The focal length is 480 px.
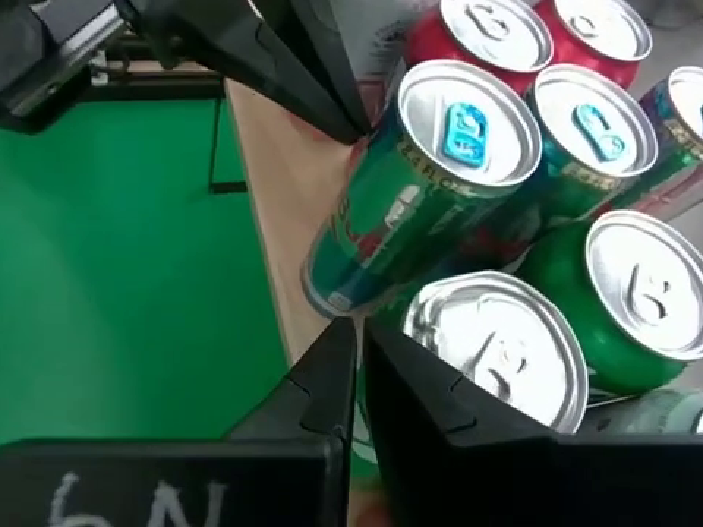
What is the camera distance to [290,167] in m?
0.291

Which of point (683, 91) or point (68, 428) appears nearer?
point (683, 91)

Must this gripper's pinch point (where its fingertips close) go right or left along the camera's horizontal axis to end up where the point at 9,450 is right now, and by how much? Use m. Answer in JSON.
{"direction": "left", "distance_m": 0.030}

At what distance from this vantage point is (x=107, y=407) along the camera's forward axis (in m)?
0.331

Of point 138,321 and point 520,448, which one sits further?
point 138,321

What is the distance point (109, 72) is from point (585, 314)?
459mm

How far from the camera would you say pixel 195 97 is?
0.469m

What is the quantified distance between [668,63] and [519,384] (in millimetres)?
2975

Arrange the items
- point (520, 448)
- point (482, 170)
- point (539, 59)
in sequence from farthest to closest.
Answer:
point (539, 59), point (482, 170), point (520, 448)

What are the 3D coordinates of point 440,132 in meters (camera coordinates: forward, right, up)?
(0.152, 0.028, 0.041)

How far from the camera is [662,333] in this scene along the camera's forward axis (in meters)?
0.156

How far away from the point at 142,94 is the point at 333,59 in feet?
1.176

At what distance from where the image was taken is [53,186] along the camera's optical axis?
38.7cm

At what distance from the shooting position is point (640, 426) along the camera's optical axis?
0.155 metres

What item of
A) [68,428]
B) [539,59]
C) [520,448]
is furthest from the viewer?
[68,428]

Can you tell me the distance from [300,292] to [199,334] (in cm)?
15.4

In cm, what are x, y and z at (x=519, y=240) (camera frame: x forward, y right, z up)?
(19.9, 6.8, 0.9)

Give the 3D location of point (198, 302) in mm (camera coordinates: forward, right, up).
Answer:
(384, -126, -32)

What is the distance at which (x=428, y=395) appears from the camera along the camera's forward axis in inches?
2.73

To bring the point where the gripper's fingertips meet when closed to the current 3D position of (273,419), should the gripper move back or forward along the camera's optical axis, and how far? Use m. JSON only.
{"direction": "back", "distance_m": 0.048}

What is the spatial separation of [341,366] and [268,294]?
0.335m

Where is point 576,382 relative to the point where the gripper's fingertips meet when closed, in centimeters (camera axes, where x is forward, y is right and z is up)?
(2.7, 5.9, -1.6)

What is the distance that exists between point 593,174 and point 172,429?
0.313 m

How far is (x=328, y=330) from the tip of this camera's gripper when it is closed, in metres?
0.016

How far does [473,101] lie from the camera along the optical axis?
16.2cm

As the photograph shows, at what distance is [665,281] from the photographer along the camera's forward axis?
166mm
